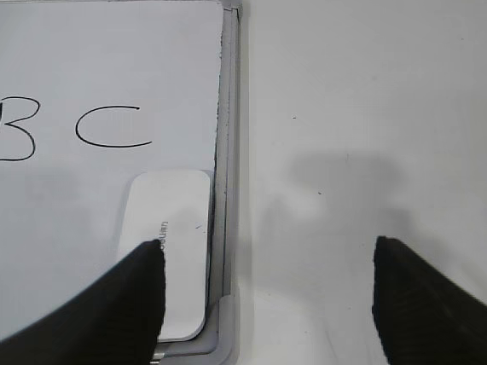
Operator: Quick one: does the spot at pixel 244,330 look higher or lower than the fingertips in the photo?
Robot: lower
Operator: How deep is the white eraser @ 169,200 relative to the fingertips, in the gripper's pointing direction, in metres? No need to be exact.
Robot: 0.18 metres
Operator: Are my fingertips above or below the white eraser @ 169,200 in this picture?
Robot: below
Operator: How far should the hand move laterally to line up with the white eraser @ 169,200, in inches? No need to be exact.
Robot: 3 inches left
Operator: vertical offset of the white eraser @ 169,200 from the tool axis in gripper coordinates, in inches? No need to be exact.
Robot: 3 inches down
